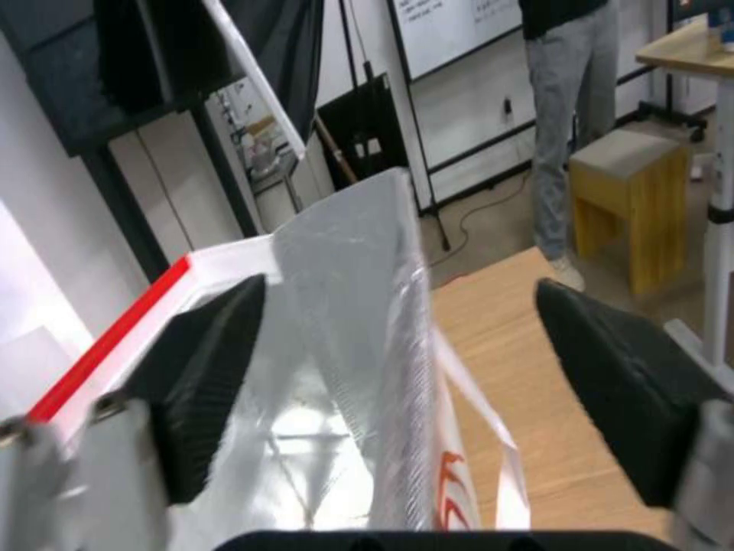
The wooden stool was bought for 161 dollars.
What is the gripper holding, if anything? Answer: Nothing; its fingers are open.
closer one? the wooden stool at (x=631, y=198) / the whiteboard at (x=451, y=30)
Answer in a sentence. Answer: That would be the wooden stool.
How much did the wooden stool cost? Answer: The wooden stool cost 161 dollars.
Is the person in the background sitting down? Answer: No, the person is standing.
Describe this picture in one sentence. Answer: A gripper with two dark fingers is over an open bag with a shiny silver lining on a wooden table, with a person in jeans, a stool and a whiteboard in the background.
